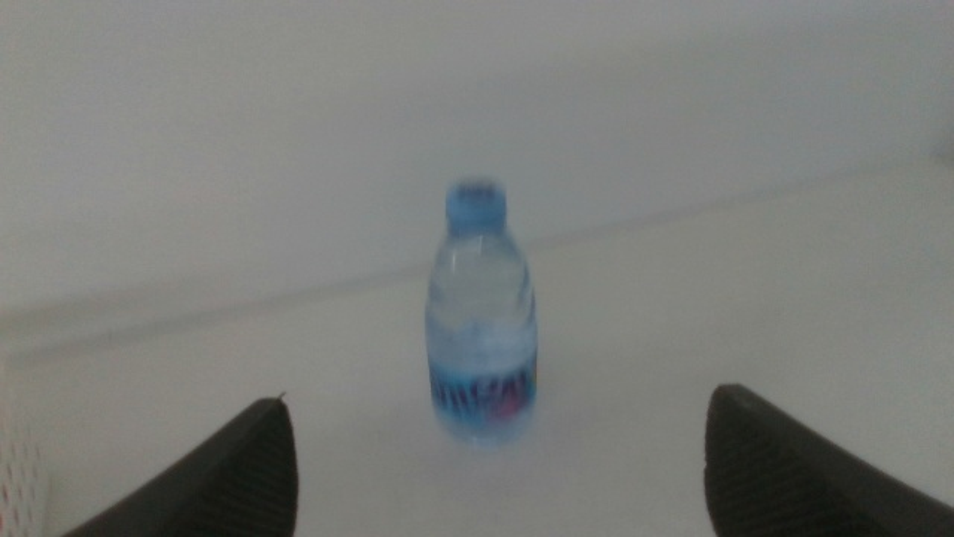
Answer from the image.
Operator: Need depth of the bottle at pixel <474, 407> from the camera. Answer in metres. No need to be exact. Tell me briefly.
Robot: From the lens, the bottle at pixel <474, 407> is about 0.39 m away.
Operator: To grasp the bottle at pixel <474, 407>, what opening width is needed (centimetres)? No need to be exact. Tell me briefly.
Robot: The width of the bottle at pixel <474, 407> is 6 cm.
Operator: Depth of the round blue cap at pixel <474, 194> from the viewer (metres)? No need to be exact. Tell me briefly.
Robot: The distance between the lens and the round blue cap at pixel <474, 194> is 0.35 m.
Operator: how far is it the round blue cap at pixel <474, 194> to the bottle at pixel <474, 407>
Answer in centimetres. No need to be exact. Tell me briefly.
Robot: The round blue cap at pixel <474, 194> and the bottle at pixel <474, 407> are 13 cm apart.
